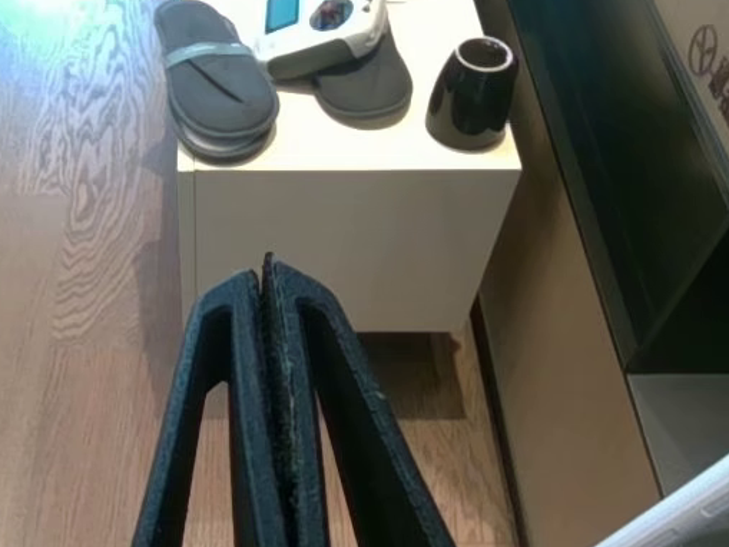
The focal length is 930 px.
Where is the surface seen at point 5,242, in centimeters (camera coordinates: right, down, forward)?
(-57.9, -5.2, 141.1)

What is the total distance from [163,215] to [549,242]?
66.3cm

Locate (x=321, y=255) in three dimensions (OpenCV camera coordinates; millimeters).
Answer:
(-58, -21, 1145)

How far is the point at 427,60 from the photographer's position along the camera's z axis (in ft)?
3.849

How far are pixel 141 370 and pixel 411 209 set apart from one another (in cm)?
47.0

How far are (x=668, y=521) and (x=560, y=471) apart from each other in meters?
0.344

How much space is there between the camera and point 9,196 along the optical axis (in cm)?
147.8

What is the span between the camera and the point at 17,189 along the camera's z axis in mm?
1491

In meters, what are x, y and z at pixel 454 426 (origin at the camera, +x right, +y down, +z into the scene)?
(0.118, 0.214, 1.318)

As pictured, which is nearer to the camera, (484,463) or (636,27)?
(636,27)

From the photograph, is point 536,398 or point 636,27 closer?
point 636,27

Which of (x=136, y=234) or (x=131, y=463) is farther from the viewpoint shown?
(x=136, y=234)

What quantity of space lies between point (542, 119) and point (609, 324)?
0.308 meters

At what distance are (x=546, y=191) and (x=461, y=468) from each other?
0.387 m

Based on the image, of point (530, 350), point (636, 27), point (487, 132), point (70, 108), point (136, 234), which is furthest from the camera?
point (70, 108)

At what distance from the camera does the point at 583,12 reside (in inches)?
42.63

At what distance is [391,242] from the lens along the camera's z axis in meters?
1.140

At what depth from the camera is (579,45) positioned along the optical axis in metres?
1.100

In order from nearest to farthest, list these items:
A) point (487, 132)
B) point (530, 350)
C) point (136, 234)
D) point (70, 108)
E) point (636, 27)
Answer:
point (636, 27), point (487, 132), point (530, 350), point (136, 234), point (70, 108)

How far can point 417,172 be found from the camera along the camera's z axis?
1.056 m

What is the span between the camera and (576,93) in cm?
110.5

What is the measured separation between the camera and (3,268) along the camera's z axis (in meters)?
1.380

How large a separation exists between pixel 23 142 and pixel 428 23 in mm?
765
